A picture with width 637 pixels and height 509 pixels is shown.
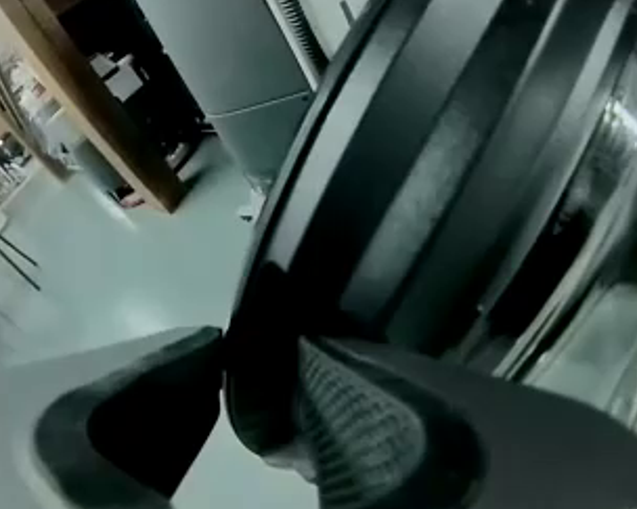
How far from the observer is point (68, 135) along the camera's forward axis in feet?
3.564

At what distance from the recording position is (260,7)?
0.412 m

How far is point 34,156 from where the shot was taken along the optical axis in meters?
2.089

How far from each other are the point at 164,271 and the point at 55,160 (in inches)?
86.39

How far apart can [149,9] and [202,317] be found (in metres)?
0.846

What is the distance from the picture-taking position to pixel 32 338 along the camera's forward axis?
118.4 cm

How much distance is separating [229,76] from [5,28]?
37.55 inches

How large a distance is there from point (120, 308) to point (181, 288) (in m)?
0.303

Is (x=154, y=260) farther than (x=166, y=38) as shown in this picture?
Yes

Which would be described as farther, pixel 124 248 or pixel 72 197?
pixel 72 197

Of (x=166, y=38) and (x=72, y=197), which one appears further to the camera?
(x=72, y=197)

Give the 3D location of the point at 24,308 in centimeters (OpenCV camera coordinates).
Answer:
(-160.0, 40.4, 135.0)

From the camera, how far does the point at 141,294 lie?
3.592 ft

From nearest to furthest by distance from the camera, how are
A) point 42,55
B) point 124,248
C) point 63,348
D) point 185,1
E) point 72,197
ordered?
point 185,1
point 42,55
point 63,348
point 124,248
point 72,197

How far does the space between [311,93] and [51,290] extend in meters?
1.701

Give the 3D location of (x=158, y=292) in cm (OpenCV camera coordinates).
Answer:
(-56.8, 15.6, 106.8)

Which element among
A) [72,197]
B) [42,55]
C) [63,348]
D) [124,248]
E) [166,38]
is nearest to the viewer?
[166,38]

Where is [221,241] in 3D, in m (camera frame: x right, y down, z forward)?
(-0.342, -0.037, 1.090)

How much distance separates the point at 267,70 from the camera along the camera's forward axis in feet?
1.698

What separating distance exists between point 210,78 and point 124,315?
93.1 cm

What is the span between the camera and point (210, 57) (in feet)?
1.711

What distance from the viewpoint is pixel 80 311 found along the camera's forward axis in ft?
3.850

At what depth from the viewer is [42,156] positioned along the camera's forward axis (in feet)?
6.756
